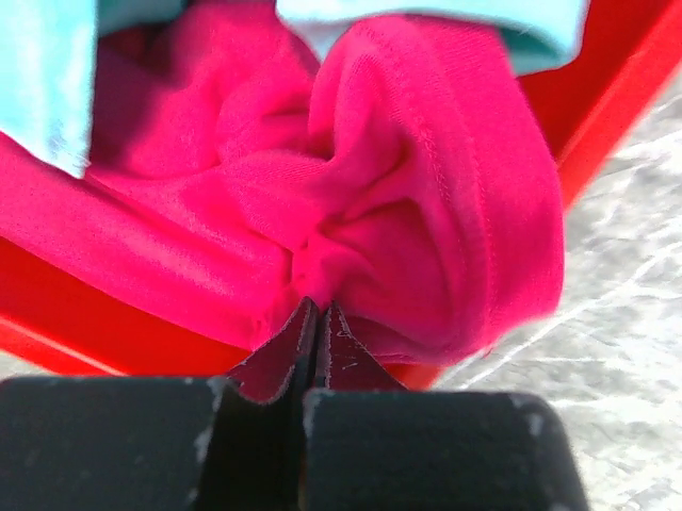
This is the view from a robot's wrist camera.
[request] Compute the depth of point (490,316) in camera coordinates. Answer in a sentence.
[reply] The depth of point (490,316) is 11.5 cm.
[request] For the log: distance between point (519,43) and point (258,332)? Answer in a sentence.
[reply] The distance from point (519,43) to point (258,332) is 13.2 cm.
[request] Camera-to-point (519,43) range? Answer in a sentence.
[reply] The depth of point (519,43) is 11.1 cm.
